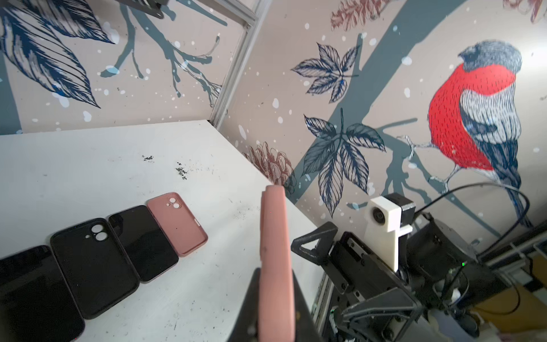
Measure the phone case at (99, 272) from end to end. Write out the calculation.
Physical size ≈ 15.0 cm
Edge pixels: (76, 225), (114, 304)
Size in pixels = √((114 - 76)² + (304 - 225)²) = 88 px
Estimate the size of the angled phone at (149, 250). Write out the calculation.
Physical size ≈ 14.6 cm
Edge pixels: (126, 209), (162, 273)
Size in pixels = √((162 - 126)² + (273 - 209)²) = 73 px
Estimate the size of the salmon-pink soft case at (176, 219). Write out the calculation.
Physical size ≈ 15.2 cm
Edge pixels: (161, 195), (195, 249)
Size in pixels = √((195 - 161)² + (249 - 195)²) = 64 px
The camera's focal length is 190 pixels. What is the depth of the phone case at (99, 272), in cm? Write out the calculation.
Depth = focal length × physical size / size in pixels = 190 × 15.0 / 88 = 32.4 cm
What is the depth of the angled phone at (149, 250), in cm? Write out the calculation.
Depth = focal length × physical size / size in pixels = 190 × 14.6 / 73 = 38.0 cm
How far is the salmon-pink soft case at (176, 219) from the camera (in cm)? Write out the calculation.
Depth = focal length × physical size / size in pixels = 190 × 15.2 / 64 = 45.1 cm
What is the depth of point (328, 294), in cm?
51.5
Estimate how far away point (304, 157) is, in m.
0.738
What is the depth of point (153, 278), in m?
0.346
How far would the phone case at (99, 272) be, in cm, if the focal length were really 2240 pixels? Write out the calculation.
Depth = focal length × physical size / size in pixels = 2240 × 15.0 / 88 = 381.8 cm
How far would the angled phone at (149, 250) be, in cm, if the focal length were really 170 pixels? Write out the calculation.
Depth = focal length × physical size / size in pixels = 170 × 14.6 / 73 = 34.0 cm
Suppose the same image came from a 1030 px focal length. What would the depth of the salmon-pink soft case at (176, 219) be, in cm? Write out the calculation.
Depth = focal length × physical size / size in pixels = 1030 × 15.2 / 64 = 244.6 cm
